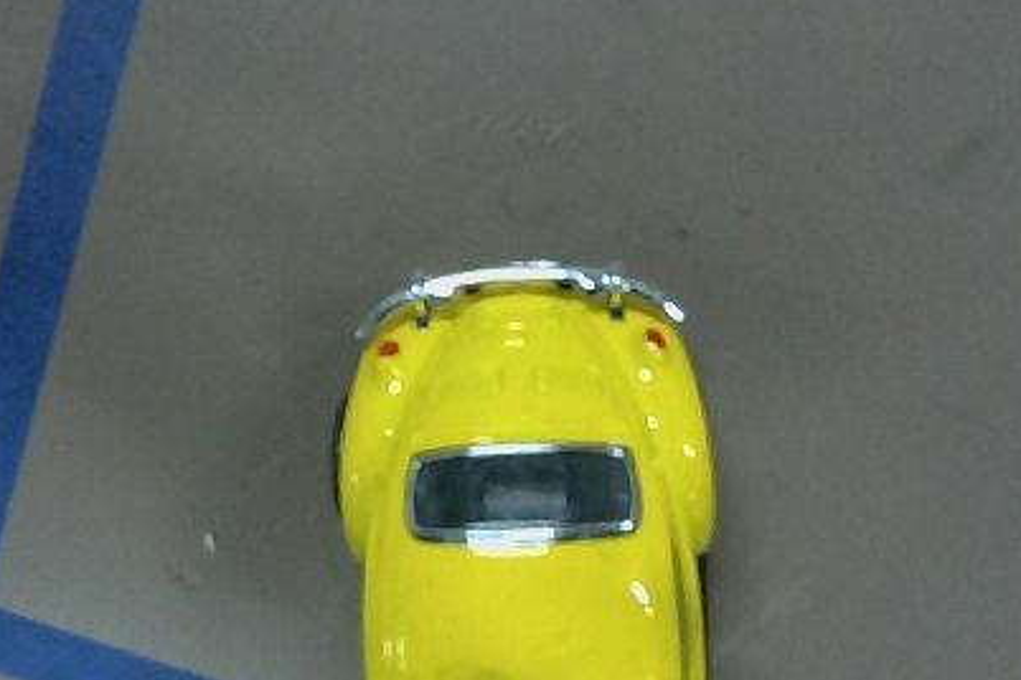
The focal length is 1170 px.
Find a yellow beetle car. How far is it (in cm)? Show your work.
Pixel: (527, 493)
Endpoints: (363, 610), (703, 599)
Size in the image = sqrt((703 - 363)^2 + (610 - 599)^2) = 340 px
Real size ≈ 4.0 cm
Depth = focal length * real size / size in the image = 1170 * 4.0 / 340 = 13.8 cm
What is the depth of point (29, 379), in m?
0.166
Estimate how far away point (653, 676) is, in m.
0.129
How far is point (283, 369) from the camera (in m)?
0.164
